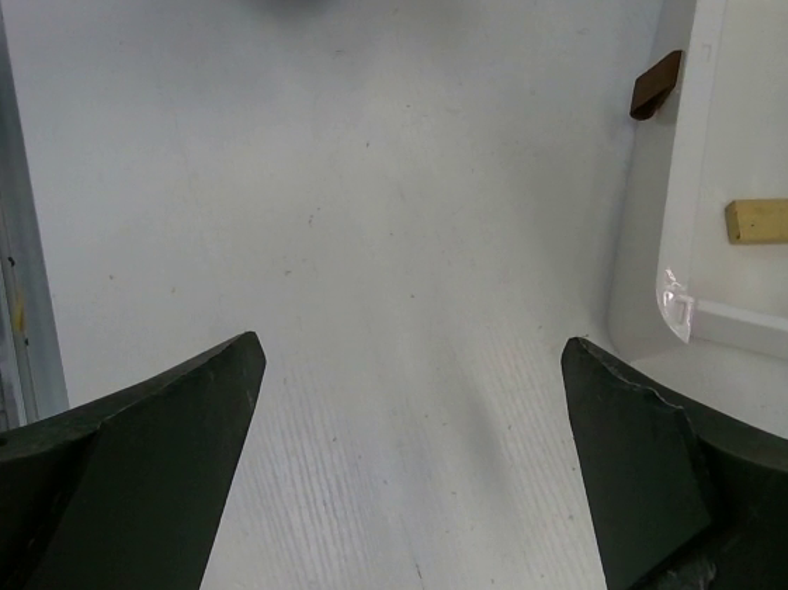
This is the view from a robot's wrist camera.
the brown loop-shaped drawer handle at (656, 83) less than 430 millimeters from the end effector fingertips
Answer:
Yes
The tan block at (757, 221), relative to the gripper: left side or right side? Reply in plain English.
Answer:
To center on the tan block at (757, 221), the arm must translate right.
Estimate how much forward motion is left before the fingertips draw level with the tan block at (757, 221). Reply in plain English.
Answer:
The approach-axis offset between the TCP and the tan block at (757, 221) is 130 millimeters.
